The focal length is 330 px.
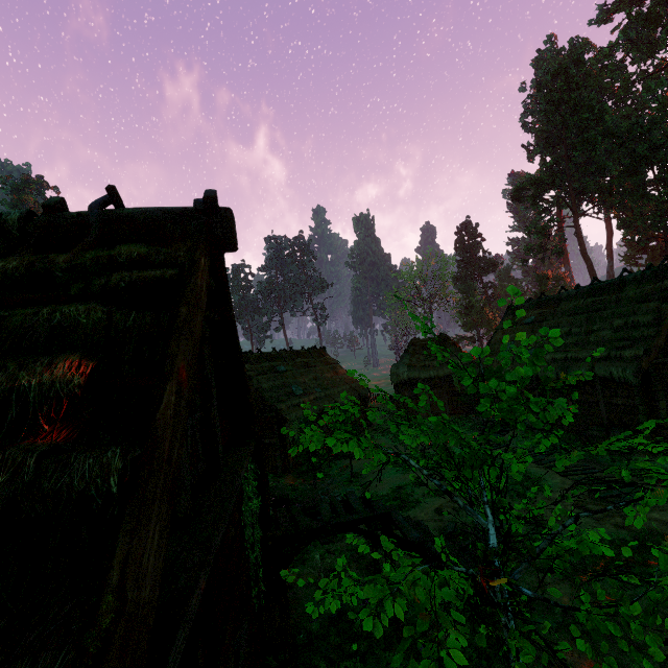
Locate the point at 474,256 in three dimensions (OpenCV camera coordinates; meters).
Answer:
(25.23, -13.98, 60.03)

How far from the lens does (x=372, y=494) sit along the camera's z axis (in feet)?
47.5

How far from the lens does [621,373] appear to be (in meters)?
14.1

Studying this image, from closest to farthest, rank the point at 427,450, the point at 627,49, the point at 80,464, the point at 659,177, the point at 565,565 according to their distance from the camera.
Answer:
the point at 80,464 → the point at 565,565 → the point at 427,450 → the point at 659,177 → the point at 627,49

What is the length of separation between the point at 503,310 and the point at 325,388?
55.5m

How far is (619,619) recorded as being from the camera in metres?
6.14

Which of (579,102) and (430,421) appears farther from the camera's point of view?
(579,102)

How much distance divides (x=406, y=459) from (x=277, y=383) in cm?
1965

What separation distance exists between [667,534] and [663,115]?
50.8 m

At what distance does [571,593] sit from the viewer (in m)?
6.78

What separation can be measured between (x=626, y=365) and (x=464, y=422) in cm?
1087

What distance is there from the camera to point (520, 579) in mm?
7352

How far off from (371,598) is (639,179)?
4897cm

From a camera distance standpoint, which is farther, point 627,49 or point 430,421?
point 627,49

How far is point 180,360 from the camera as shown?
2.69 meters

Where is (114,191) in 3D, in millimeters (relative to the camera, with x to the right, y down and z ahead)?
(-3179, -2061, 4832)

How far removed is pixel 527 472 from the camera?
1341cm

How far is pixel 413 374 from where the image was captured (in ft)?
89.0

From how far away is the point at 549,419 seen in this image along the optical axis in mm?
2502

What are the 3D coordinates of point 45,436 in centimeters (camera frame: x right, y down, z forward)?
(-179, 64, 207)

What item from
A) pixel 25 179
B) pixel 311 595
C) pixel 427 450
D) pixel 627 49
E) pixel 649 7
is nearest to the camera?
pixel 311 595

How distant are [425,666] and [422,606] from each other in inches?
14.9

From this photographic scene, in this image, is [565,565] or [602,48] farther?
[602,48]
